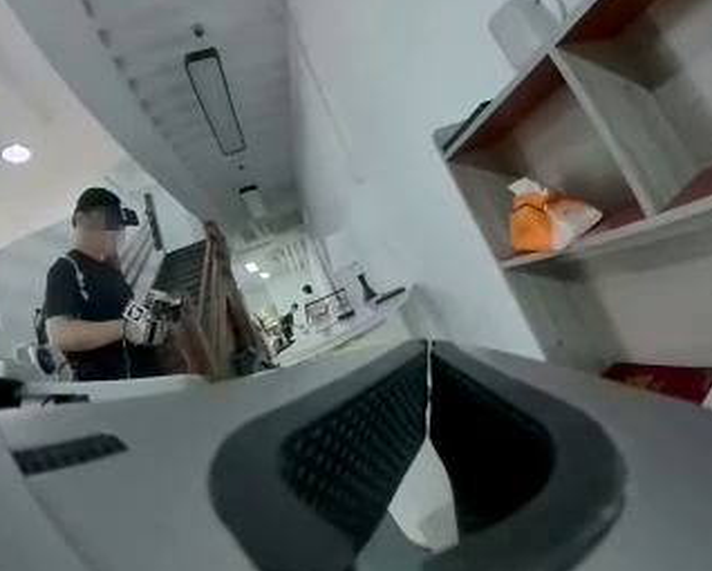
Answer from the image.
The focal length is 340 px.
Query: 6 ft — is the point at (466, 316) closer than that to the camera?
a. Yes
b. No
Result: a. Yes
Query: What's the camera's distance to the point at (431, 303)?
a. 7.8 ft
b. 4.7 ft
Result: b. 4.7 ft
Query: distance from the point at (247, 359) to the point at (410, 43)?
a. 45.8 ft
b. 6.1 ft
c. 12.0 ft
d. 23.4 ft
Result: c. 12.0 ft
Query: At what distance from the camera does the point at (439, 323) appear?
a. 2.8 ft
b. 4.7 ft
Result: b. 4.7 ft
